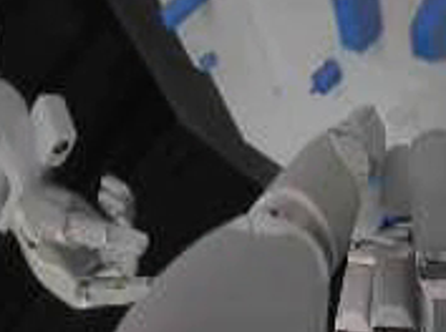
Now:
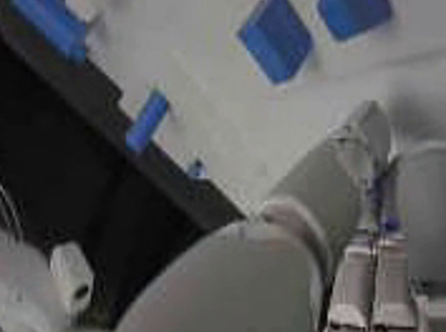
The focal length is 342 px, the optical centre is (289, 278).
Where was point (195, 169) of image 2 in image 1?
[205, 62]
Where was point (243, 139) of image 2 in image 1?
[271, 58]
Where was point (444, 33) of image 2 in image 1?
out of view
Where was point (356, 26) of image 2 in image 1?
[432, 56]
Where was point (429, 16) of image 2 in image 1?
out of view
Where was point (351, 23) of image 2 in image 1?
[430, 53]
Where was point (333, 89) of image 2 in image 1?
[379, 66]
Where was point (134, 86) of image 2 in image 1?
out of view
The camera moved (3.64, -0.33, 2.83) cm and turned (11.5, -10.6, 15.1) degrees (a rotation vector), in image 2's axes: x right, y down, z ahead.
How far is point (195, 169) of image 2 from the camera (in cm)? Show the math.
In image 1: (205, 62)
Lens distortion: too large to triangulate
Estimated depth ≈ 28.8 cm
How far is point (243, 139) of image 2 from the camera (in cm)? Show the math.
In image 1: (271, 58)
Lens distortion: too large to triangulate
Estimated depth ≈ 22.5 cm
